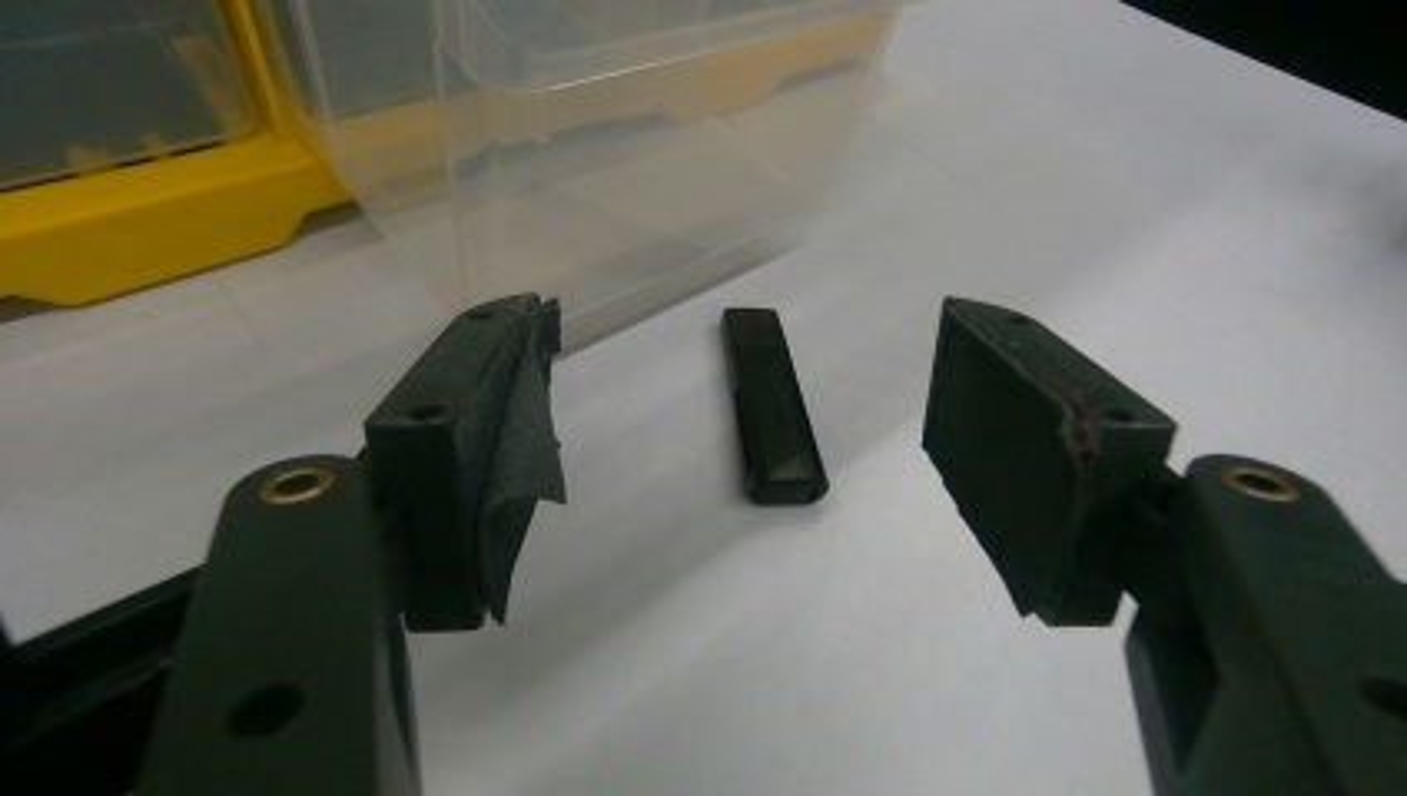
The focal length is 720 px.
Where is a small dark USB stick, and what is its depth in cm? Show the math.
Pixel: (784, 472)
Endpoints: (737, 410), (800, 402)
Apparent size = √((800 - 737)² + (410 - 402)²) = 64 px
Actual size ≈ 1.6 cm
Distance from the camera = focal length · actual size / apparent size = 720 · 1.6 / 64 = 18.0 cm
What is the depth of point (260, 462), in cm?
15.7
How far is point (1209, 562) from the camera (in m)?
0.066
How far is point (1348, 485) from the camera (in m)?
0.204
